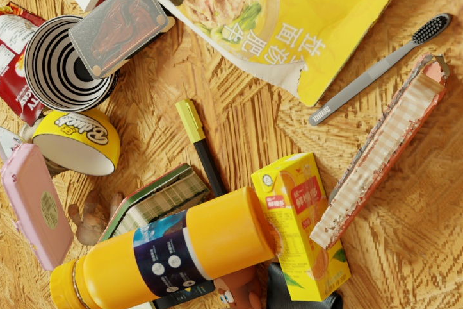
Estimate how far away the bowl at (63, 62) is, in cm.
75.3
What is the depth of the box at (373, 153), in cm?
48.4
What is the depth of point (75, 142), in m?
0.77
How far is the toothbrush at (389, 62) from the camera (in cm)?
49.8
